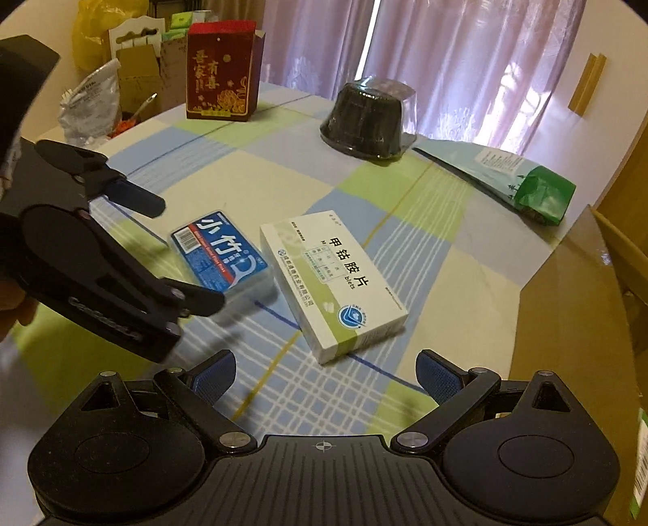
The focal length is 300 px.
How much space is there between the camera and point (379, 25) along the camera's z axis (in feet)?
3.115

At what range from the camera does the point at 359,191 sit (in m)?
0.337

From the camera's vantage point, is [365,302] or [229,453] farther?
[365,302]

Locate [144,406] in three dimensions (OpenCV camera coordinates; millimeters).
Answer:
(-53, 38, 73)

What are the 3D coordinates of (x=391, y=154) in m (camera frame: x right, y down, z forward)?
(0.094, -0.174, 0.388)

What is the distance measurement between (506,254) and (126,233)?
1.357 ft

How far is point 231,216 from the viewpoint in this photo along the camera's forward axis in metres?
0.278

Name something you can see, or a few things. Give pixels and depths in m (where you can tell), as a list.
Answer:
- medicine box (332,279): 0.218 m
- cardboard carton (583,324)

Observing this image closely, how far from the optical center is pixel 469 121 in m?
1.072

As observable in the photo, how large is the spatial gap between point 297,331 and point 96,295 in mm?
145

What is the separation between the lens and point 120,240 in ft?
0.777

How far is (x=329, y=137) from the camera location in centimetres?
39.6

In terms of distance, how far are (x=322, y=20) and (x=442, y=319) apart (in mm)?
1452

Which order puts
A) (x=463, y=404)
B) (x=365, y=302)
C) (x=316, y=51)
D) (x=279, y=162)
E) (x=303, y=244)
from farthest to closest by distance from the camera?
(x=316, y=51)
(x=279, y=162)
(x=303, y=244)
(x=365, y=302)
(x=463, y=404)

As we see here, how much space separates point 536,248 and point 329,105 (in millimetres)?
437

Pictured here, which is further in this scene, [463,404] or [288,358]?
[288,358]

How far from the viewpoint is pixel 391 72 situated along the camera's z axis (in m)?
1.096

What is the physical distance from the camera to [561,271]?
200 mm
